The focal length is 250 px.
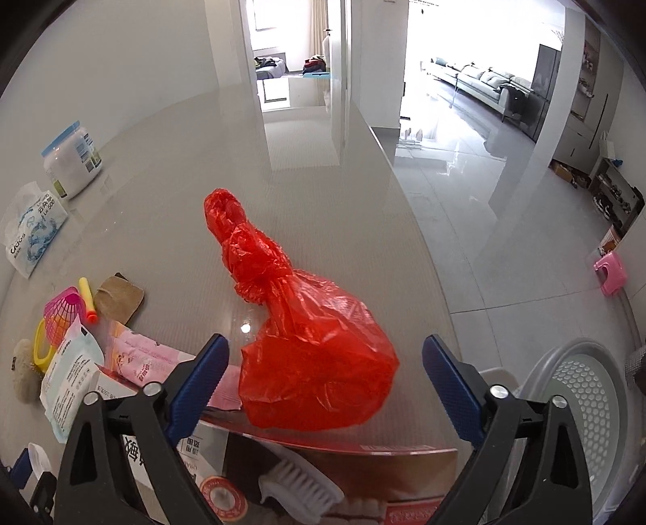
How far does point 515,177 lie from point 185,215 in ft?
8.007

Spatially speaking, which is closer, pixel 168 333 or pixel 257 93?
pixel 168 333

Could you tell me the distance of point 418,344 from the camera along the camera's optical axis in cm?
15.2

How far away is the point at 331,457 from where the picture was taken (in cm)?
8.6

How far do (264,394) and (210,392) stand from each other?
24 mm

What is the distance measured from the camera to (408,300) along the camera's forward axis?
0.560ft

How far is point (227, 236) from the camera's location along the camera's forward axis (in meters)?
0.149

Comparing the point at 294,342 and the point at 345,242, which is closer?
the point at 294,342

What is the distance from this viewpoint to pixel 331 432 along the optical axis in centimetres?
12.2

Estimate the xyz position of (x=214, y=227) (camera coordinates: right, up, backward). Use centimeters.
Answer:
(-7.3, 3.3, -15.3)

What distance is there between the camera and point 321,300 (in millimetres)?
125

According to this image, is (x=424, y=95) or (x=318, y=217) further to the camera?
(x=424, y=95)

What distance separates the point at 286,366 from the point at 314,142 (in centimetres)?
30.8

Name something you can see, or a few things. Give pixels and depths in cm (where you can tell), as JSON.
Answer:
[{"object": "knotted red plastic bag", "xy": [311, 364], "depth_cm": 10.2}, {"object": "grey perforated bin", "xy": [582, 396]}, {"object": "pink stool", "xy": [612, 273]}]

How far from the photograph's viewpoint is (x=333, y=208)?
0.228 metres

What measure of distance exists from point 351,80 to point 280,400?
209.3cm

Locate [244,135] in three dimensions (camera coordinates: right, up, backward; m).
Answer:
(-0.133, 0.234, -0.349)

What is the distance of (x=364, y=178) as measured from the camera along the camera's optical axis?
0.839 feet
